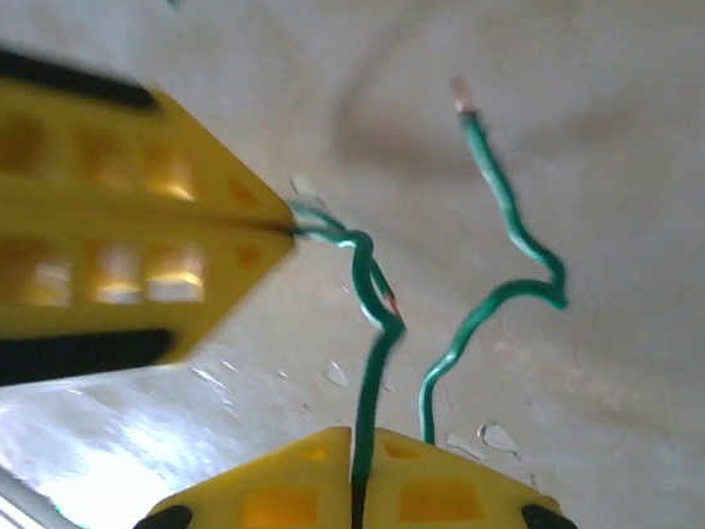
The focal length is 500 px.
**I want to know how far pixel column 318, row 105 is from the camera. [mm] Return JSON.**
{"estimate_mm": 124}

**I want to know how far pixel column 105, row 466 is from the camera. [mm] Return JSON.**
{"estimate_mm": 217}

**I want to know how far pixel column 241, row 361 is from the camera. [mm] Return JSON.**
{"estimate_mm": 161}

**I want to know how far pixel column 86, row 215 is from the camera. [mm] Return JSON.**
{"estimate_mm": 76}

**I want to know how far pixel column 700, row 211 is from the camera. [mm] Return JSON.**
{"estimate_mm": 94}

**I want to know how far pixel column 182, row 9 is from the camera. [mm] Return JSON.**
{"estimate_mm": 134}

